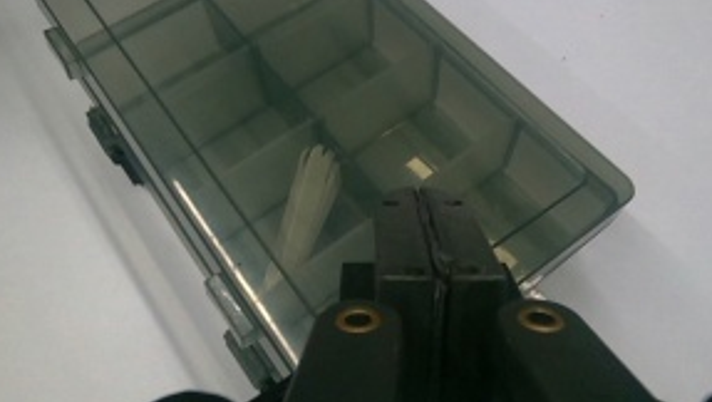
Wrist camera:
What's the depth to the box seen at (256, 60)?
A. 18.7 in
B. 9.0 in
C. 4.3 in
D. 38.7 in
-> B.
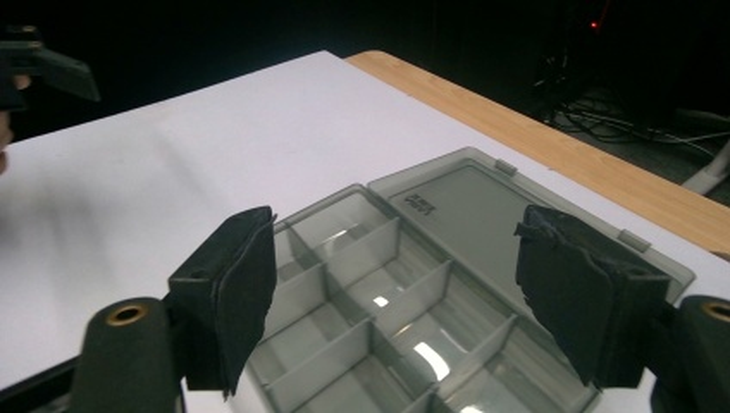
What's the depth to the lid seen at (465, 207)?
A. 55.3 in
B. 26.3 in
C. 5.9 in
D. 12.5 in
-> D.
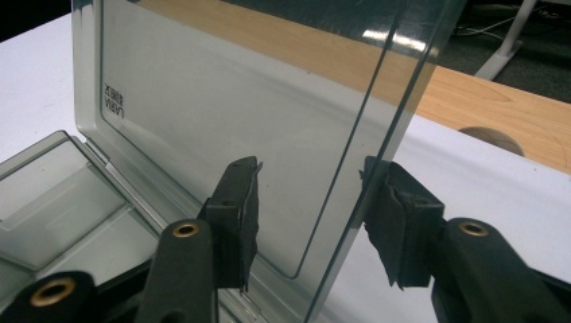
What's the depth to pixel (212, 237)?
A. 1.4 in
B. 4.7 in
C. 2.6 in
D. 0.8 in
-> C.
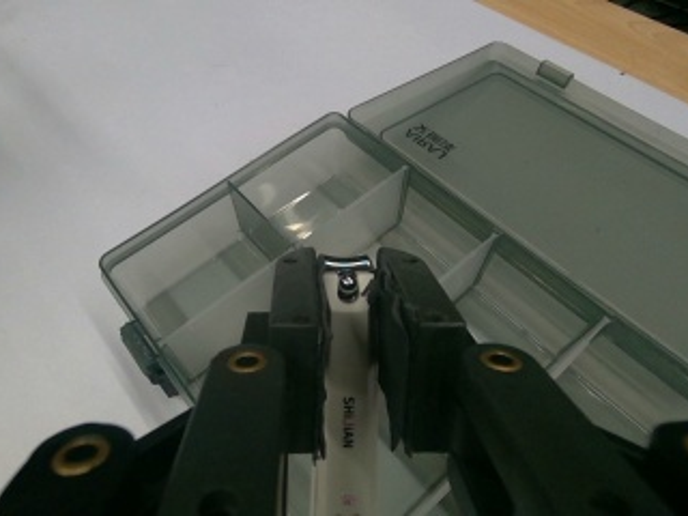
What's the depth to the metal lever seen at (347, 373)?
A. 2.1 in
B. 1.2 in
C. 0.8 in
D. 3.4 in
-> D.
